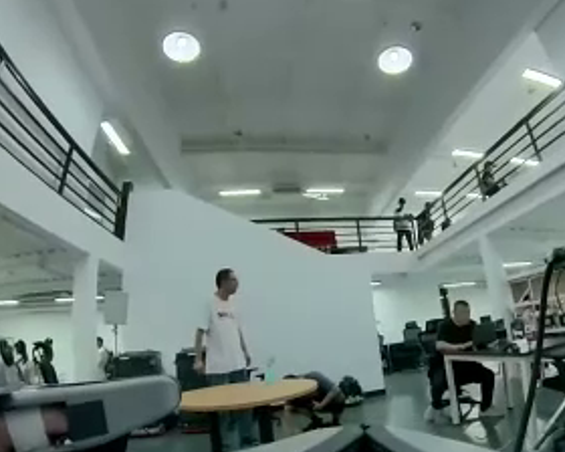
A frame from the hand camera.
(1) Find the depth of the spot at pixel [384, 257]. (Unit: feet)
Solution: About 20.1 feet.
(2) Assess if the spot at pixel [479, 428] is at a larger distance from the camera than the spot at pixel [372, 176]. Reply YES or NO.
Solution: NO.
(3) Depth reading at the spot at pixel [138, 61]? (Unit: feet)
Solution: About 16.7 feet.
(4) Of the spot at pixel [319, 31] and the spot at pixel [563, 99], which sits deeper in the scene?
Solution: The spot at pixel [319, 31].
(5) Estimate depth: the spot at pixel [188, 21]. (Unit: feet)
Solution: About 14.7 feet.
